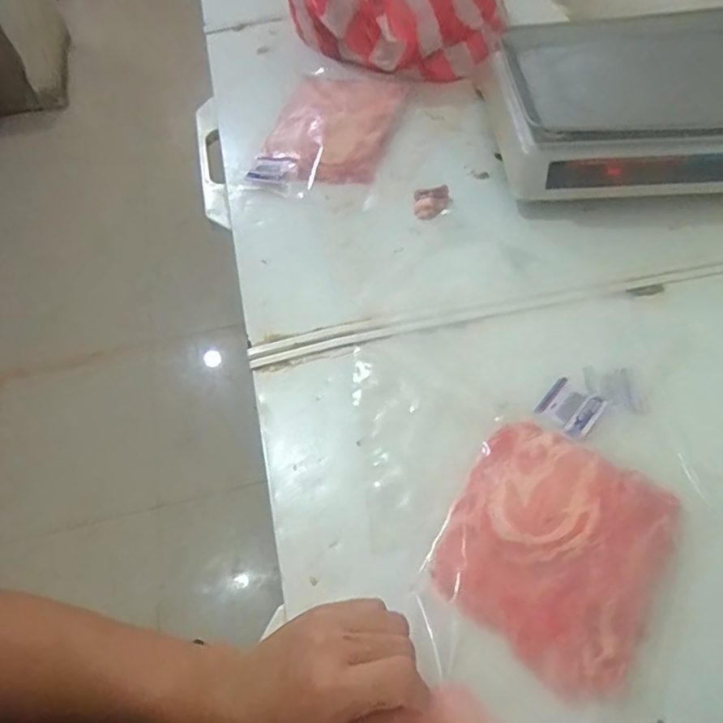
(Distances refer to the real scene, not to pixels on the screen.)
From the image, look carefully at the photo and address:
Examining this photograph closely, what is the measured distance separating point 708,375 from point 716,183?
0.27 meters

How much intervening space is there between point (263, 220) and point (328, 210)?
3.43 inches

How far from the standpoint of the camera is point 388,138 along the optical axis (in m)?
0.77

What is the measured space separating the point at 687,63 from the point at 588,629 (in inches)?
28.39

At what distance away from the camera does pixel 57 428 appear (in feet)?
6.58

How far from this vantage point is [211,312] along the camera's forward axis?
1.96m

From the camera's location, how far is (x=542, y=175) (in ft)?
2.15

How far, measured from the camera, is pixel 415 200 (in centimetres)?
70.0

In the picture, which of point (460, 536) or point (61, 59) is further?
point (61, 59)

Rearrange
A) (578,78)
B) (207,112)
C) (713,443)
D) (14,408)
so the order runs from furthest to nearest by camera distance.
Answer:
(14,408)
(207,112)
(578,78)
(713,443)

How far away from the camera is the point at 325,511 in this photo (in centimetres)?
49.8

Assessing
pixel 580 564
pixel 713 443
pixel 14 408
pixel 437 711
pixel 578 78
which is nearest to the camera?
pixel 437 711

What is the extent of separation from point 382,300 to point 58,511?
186.4cm

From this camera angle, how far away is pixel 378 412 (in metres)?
0.54

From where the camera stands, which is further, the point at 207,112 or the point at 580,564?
the point at 207,112

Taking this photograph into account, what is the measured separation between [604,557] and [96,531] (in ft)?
4.78

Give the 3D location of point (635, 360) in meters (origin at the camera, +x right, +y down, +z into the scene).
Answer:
(0.281, -0.001, 0.565)

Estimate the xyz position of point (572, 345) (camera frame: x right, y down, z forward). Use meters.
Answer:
(0.220, -0.016, 0.575)

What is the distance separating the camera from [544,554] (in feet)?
1.45

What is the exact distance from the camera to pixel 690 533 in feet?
1.52

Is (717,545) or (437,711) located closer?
(437,711)

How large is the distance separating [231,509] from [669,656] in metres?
1.33

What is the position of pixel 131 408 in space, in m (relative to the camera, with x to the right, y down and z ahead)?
(-0.846, 0.175, 2.030)
